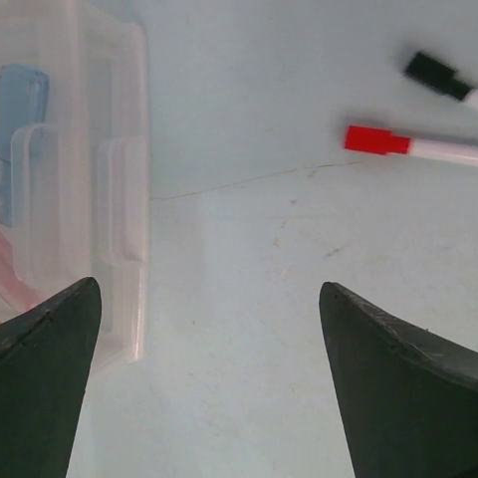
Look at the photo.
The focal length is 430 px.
What is the projected distance from the fingertips to the red-capped marker at [368, 139] along the approach direction in mm?
=> 106mm
How far is the red-capped marker at [368, 139] laterally from where the fingertips are in mm?
=> 87mm to the right
How far ahead of your fingertips is the black-capped white marker at [427, 70], counting only the way the gripper faces in mm?
=> 120mm
